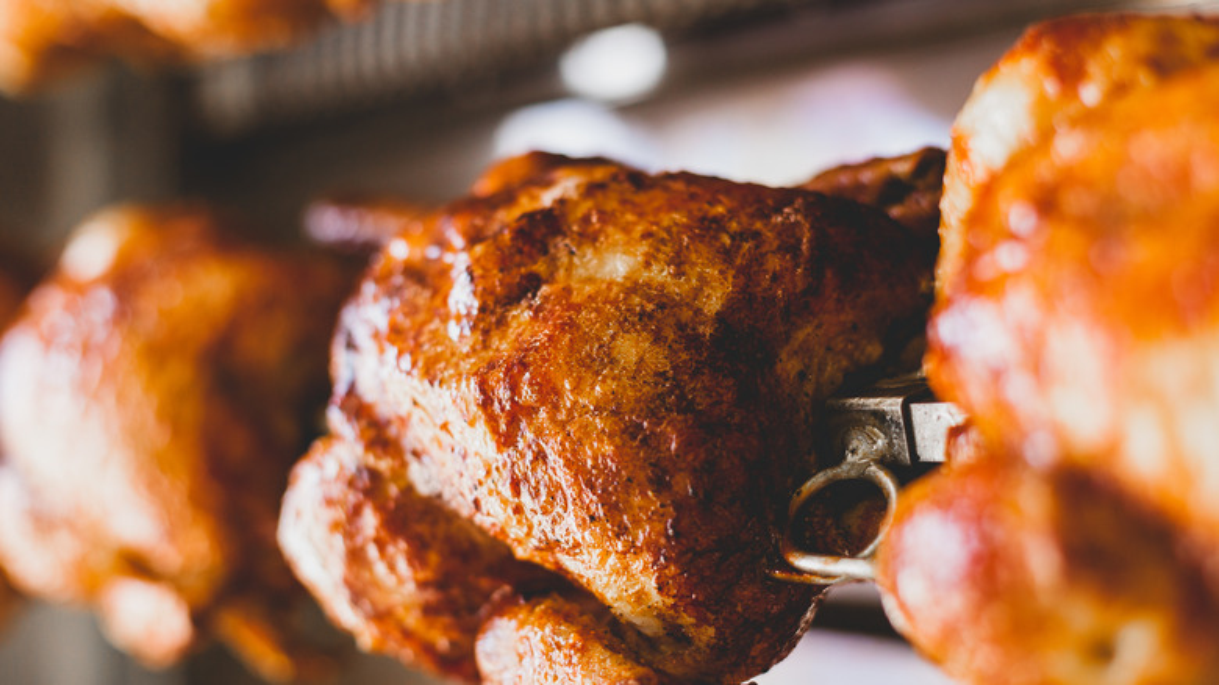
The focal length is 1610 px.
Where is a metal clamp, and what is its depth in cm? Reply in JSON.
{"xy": [869, 460], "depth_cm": 37.6}
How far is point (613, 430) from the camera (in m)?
0.397
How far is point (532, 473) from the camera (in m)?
0.407
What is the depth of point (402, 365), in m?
0.437
